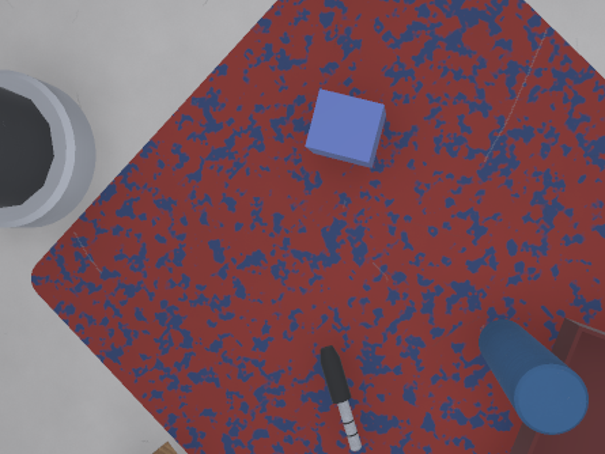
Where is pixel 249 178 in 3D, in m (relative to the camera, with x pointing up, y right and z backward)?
(0.027, -0.029, -0.276)

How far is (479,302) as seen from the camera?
0.24 metres

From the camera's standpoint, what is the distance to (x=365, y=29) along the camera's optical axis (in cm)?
26.1

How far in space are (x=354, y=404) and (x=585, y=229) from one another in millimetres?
163

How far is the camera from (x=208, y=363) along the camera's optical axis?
11.06 inches

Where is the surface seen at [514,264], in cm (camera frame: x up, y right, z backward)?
(-2.1, 11.8, -24.1)

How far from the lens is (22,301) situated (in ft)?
1.01

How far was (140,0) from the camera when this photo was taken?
0.959 ft

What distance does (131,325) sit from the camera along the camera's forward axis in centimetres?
29.2

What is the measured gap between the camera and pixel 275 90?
0.27m

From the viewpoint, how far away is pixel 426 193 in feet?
0.83
